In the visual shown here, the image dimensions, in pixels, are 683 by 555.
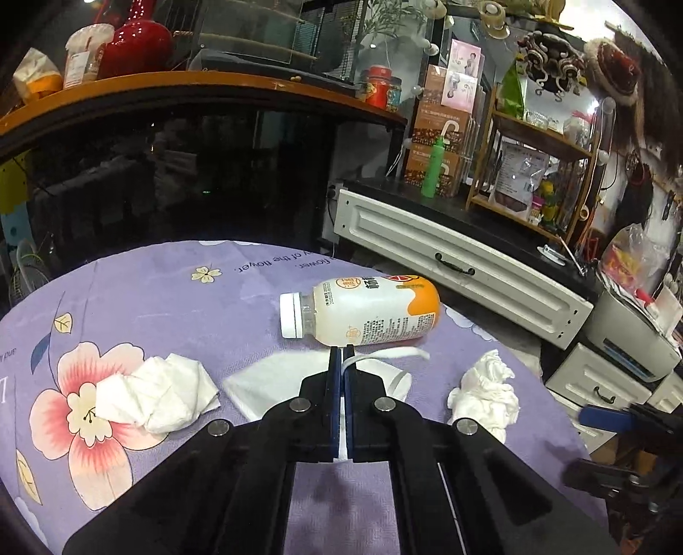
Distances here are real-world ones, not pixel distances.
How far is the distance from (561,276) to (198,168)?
1760mm

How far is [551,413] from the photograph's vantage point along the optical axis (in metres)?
0.18

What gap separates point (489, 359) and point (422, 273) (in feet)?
1.72

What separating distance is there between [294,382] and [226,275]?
0.17m

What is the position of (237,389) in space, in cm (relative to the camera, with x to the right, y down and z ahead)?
(-8.1, 7.9, 17.8)

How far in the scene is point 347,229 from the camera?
785 millimetres

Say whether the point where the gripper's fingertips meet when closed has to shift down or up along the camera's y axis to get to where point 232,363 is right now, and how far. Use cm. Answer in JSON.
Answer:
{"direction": "down", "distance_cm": 2.9}

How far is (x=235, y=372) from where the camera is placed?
191 mm

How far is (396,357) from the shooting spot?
0.757 feet

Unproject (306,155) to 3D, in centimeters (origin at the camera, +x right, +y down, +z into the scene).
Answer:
(-17.8, -65.3, 117.8)

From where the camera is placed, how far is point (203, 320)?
0.23 metres

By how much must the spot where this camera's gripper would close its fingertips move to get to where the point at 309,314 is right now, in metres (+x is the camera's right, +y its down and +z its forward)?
(-0.026, -0.012, 0.078)

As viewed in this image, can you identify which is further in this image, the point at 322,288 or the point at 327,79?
the point at 327,79

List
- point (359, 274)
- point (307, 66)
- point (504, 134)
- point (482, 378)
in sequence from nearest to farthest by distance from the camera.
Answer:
point (482, 378)
point (359, 274)
point (307, 66)
point (504, 134)

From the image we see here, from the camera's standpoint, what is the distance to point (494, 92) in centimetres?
50.1

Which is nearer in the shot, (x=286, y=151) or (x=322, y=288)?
(x=322, y=288)

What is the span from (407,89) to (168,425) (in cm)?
116.0

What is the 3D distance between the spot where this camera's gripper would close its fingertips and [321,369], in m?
0.09

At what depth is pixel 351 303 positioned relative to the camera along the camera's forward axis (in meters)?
0.21

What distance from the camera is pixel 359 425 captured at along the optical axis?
72 millimetres

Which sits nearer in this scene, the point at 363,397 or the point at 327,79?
the point at 363,397

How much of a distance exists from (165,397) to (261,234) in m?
1.37

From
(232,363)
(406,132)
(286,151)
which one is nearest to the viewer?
(232,363)

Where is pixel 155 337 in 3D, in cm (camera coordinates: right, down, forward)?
(-17.7, 4.8, 19.8)

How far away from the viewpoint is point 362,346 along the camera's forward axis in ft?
0.76

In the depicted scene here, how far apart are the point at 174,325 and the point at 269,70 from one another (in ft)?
1.90

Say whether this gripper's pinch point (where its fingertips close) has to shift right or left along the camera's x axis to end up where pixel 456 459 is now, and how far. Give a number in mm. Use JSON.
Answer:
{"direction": "right", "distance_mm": 32}
